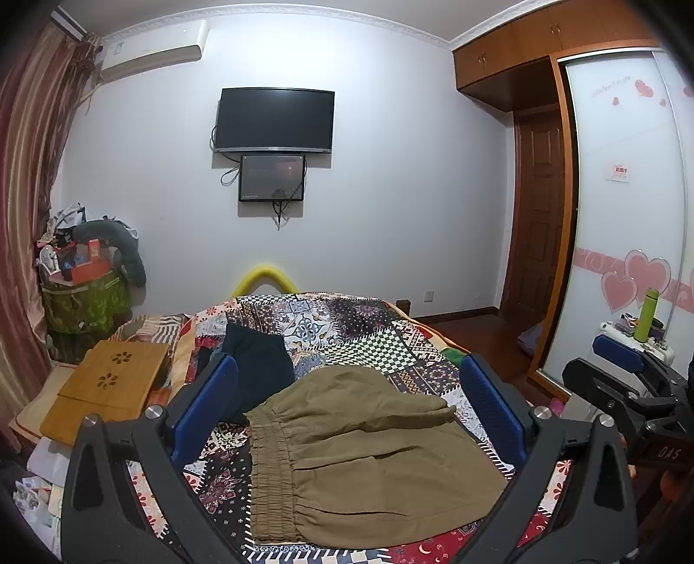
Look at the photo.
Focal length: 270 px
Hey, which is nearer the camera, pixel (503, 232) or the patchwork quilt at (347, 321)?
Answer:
The patchwork quilt at (347, 321).
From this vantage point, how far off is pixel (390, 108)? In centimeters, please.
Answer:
Around 161.1 centimeters.
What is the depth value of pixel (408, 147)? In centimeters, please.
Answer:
Around 173.6 centimeters.
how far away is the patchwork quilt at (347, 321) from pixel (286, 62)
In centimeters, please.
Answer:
Around 169.0 centimeters.
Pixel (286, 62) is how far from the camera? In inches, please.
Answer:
Around 51.5 inches.
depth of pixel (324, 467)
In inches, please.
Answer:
Around 10.8 inches.
